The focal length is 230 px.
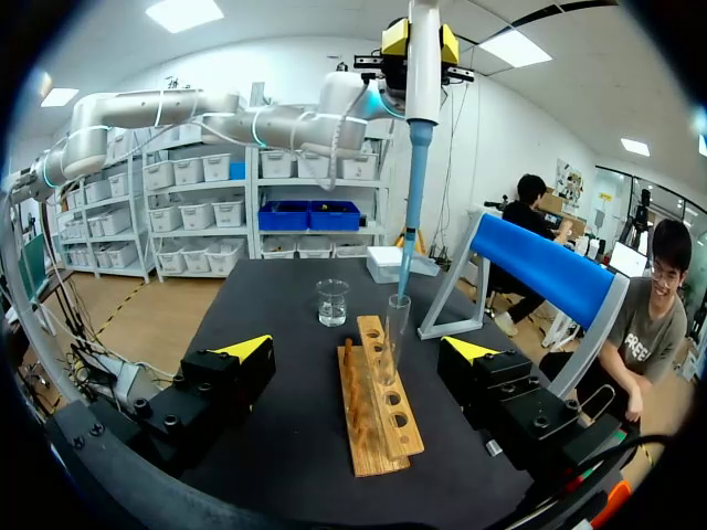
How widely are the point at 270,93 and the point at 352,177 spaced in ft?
4.286

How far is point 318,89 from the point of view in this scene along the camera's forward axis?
6.172 feet

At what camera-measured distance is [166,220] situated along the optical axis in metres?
1.587

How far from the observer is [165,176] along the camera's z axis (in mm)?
1394

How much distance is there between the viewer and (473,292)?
2.215m

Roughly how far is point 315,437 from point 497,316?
189.5 cm

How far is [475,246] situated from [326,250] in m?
1.855

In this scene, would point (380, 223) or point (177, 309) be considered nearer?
point (177, 309)

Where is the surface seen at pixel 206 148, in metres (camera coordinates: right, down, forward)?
(-1.533, -1.109, 1.792)

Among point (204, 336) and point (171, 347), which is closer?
point (204, 336)

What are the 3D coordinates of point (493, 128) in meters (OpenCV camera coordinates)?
(1.783, -1.713, 2.347)

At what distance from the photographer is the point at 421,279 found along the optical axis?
0.690 metres

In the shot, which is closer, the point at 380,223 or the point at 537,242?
the point at 537,242

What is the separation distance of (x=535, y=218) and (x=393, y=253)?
4.394 feet

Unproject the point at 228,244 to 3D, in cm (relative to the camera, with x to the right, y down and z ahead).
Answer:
(-127.4, -13.6, 203.5)

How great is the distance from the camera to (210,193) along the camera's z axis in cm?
200.0

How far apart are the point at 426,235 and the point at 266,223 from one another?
6.005 ft

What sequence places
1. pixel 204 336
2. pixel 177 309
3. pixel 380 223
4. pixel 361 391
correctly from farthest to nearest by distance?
pixel 380 223, pixel 177 309, pixel 204 336, pixel 361 391

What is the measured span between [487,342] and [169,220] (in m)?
2.395

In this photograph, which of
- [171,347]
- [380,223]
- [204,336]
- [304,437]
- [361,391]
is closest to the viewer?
[304,437]

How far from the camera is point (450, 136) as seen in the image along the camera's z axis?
231.4 centimetres

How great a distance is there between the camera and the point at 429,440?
0.786 feet

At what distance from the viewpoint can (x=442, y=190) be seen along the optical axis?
254.8cm
